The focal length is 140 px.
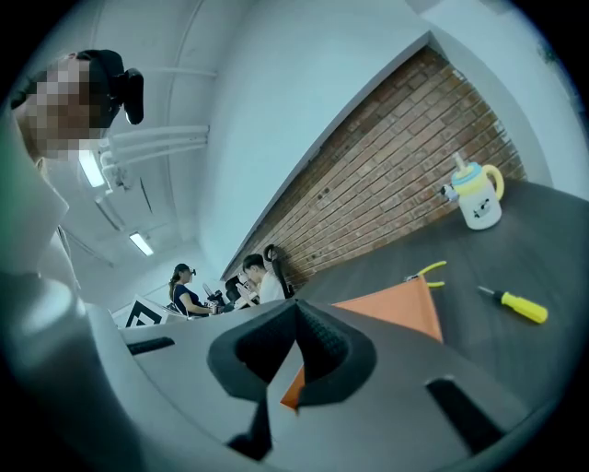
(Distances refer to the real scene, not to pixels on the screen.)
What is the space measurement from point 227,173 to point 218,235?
124.0 cm

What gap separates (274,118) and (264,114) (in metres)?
0.11

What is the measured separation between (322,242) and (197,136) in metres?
1.97

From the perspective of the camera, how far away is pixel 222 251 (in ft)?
7.85

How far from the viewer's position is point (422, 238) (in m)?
0.42

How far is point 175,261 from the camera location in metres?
3.40

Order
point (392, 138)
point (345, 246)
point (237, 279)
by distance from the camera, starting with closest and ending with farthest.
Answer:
1. point (392, 138)
2. point (345, 246)
3. point (237, 279)

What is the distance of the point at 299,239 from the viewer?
3.933 feet

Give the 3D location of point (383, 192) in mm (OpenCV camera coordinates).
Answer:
(481, -219, 662)

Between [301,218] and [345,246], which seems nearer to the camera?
[345,246]

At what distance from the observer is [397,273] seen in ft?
1.23

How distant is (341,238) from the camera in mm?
931

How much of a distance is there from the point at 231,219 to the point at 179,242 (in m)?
3.52

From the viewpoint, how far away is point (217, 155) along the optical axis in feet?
4.46

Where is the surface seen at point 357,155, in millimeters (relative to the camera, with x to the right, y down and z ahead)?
(350, -430, 676)

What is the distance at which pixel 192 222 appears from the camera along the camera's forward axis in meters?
3.30

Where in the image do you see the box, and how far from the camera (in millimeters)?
(398, 308), 189 millimeters

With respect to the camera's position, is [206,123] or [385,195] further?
[206,123]
